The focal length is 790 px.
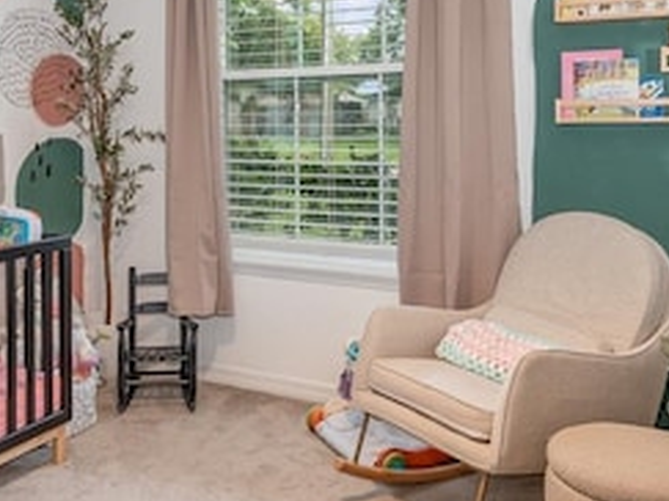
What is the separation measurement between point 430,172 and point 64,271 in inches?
55.7

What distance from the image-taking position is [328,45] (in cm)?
339

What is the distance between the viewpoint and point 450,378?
8.07 ft

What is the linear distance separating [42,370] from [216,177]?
119 centimetres

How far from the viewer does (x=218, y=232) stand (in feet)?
11.2

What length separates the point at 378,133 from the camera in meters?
3.38

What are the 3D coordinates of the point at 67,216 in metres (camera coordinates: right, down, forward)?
(-1.30, -0.17, 3.64)

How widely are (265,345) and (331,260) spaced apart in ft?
1.62

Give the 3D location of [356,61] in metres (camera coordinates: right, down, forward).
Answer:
(0.07, -0.81, 3.36)

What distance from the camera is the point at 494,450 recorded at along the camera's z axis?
2165 mm

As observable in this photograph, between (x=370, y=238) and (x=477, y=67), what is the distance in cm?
86

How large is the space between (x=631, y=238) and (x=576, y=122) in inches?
20.4

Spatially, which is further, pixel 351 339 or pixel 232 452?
pixel 351 339

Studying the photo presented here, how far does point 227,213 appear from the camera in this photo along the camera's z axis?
3.47 metres

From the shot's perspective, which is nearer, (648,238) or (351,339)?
(648,238)

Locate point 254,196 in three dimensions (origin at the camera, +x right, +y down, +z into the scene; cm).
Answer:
(-39, -26, 363)

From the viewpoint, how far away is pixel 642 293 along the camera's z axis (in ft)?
8.34

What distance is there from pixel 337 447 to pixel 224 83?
1.70m

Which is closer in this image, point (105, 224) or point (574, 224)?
point (574, 224)

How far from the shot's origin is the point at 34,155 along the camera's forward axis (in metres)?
3.44

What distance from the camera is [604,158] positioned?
9.76 feet
